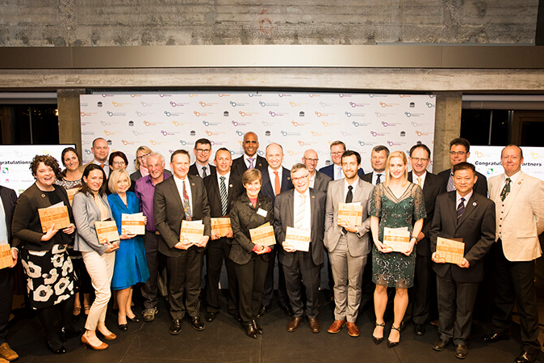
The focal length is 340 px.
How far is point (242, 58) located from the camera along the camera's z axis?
14.4ft

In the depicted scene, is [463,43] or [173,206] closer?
[173,206]

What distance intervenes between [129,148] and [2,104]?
2.11m

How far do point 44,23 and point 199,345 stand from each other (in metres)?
4.99

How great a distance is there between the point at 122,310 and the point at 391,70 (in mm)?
4430

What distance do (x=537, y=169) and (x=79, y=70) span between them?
608 cm

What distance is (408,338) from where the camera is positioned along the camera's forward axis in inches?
139

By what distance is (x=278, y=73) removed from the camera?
4.56 metres

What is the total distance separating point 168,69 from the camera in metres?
4.56

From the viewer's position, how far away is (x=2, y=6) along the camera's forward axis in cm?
482

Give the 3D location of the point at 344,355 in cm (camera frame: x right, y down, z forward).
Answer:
(67, 161, 321)

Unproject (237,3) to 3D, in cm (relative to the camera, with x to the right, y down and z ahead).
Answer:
(-50, -259, 484)

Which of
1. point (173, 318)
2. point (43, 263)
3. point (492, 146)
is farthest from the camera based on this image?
point (492, 146)

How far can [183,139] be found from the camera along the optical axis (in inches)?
190

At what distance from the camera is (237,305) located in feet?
12.6

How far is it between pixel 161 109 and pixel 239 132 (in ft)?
3.83

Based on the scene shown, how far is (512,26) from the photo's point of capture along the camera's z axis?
16.3 feet

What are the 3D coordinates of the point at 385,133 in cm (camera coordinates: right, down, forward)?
(162, -69, 488)

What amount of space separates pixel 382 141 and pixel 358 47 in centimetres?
135

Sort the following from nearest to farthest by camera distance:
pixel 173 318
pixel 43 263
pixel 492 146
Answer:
pixel 43 263
pixel 173 318
pixel 492 146

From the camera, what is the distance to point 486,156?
14.5ft

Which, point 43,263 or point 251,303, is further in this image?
point 251,303

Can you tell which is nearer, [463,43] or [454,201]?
[454,201]
